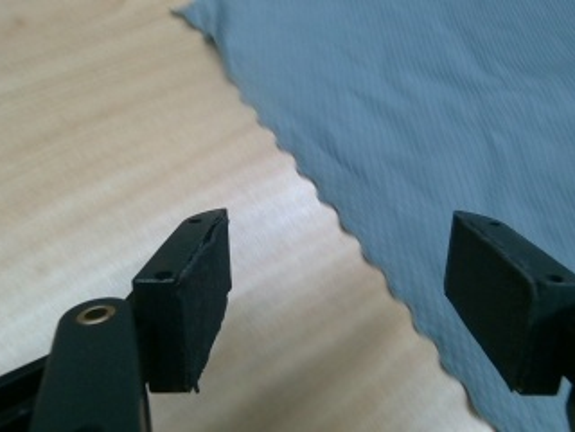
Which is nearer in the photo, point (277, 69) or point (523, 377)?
point (523, 377)

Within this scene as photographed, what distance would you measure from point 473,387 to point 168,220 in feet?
0.357

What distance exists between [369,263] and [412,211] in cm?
2.8

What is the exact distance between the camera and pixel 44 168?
0.448 ft

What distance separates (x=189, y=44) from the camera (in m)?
0.172

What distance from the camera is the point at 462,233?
0.295 ft

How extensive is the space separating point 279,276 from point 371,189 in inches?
1.89

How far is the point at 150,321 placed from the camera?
0.225 ft

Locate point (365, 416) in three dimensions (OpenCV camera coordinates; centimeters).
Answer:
(2.2, 5.6, 10.8)

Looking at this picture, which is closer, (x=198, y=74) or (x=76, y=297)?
(x=76, y=297)

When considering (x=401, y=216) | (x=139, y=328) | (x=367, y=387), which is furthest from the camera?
(x=401, y=216)

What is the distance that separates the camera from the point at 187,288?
0.071m

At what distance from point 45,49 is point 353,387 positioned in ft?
0.573

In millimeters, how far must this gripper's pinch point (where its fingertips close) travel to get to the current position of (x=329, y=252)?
18

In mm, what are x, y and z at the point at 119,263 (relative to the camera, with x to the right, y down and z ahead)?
(-52, 15, 123)

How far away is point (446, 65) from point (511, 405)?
14.5 cm

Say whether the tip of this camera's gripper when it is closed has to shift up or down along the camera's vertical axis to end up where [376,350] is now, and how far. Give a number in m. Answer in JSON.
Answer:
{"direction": "down", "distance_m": 0.033}

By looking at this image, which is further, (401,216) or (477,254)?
(401,216)

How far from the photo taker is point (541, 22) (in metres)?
0.205

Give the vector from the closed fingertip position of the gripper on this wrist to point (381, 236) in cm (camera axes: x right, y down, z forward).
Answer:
(1.9, 0.0, 2.2)

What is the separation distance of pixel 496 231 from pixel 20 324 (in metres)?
0.128

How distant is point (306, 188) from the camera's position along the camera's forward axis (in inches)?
5.59

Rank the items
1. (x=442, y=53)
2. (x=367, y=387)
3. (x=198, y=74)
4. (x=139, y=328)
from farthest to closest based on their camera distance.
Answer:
(x=442, y=53)
(x=198, y=74)
(x=367, y=387)
(x=139, y=328)

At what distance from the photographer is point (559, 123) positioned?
0.169 m

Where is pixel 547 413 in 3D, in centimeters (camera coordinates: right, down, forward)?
(7.7, 5.8, 11.2)

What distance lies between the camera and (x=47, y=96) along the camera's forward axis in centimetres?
15.1

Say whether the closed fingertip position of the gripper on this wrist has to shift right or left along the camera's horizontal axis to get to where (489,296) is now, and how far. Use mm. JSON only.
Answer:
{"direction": "right", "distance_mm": 28}
